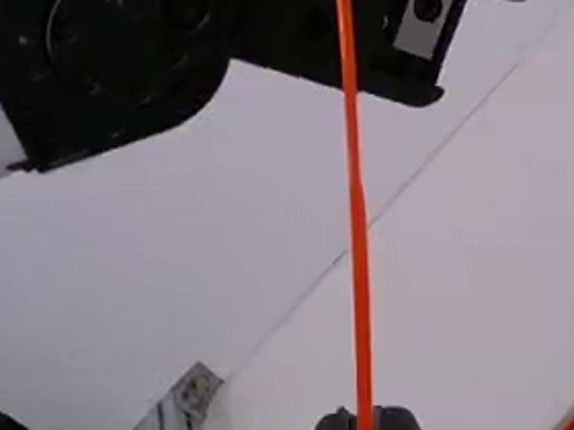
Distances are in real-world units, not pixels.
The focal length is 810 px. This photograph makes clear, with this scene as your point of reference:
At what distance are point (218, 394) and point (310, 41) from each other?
754 millimetres

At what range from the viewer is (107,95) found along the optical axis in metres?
0.214

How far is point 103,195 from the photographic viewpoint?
0.800 metres

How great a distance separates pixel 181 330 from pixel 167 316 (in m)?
0.022

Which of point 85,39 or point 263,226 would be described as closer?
point 85,39

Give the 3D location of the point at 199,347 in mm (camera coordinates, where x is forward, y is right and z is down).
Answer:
(868, -89, 137)

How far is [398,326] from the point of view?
0.691 m

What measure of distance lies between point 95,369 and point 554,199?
0.496 meters

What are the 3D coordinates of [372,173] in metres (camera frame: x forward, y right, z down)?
(0.837, 0.089, -0.044)

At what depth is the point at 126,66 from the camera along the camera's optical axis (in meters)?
0.210

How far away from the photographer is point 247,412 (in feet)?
2.616

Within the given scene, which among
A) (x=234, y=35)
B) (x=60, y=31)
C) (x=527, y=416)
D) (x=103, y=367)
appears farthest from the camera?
(x=103, y=367)

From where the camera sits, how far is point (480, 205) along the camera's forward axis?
28.12 inches

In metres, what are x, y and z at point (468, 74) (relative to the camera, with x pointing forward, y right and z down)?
(0.827, 0.191, -0.148)

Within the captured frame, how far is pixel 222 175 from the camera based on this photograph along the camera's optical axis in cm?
81.4

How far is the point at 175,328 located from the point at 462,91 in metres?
0.388

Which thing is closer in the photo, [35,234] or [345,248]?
[35,234]

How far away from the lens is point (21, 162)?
22.2 centimetres

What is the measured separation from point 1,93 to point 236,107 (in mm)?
588

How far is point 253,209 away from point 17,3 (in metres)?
0.629

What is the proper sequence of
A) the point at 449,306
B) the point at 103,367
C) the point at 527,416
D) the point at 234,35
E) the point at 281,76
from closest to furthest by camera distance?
the point at 234,35 → the point at 527,416 → the point at 449,306 → the point at 281,76 → the point at 103,367

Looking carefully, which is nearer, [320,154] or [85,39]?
[85,39]

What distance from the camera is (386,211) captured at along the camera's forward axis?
0.848m
